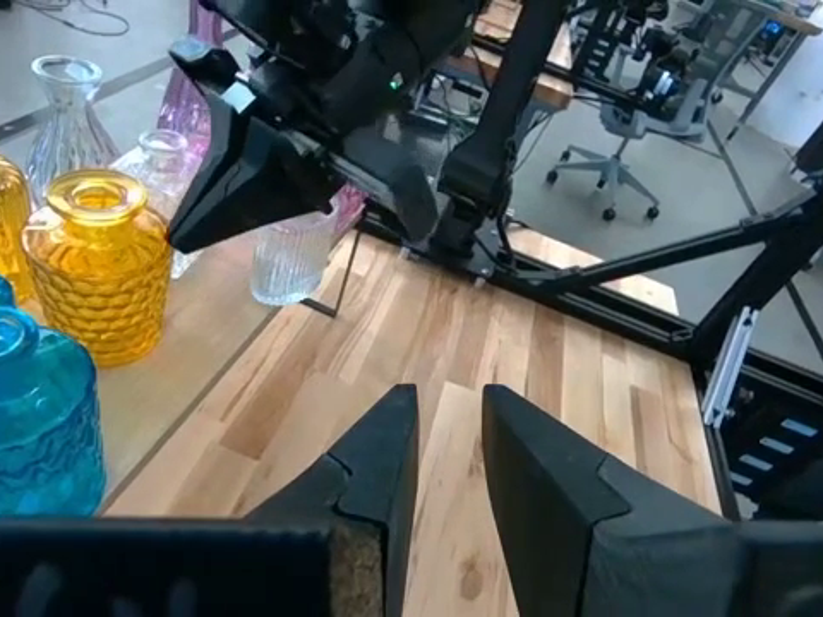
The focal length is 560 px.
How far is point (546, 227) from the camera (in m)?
2.781
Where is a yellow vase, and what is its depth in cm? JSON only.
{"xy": [96, 233], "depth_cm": 26.8}
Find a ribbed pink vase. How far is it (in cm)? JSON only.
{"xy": [184, 112], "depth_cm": 45.4}
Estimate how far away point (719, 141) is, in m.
4.551
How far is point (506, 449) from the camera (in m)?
0.086
